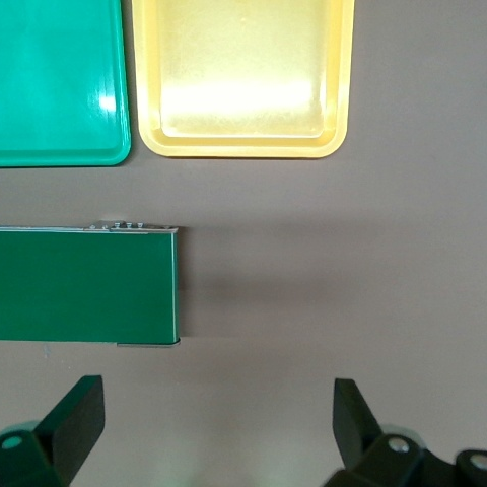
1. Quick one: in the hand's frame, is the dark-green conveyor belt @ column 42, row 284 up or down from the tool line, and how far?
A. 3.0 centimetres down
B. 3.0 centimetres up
A.
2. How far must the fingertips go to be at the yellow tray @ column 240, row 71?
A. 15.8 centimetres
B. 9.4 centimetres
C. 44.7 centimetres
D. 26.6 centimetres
C.
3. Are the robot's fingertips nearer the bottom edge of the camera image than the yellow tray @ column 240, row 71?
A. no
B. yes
B.
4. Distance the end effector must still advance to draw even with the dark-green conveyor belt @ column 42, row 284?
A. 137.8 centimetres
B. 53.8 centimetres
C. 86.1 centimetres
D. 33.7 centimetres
D.
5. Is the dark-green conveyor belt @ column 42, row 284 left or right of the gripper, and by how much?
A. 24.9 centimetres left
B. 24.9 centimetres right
A.
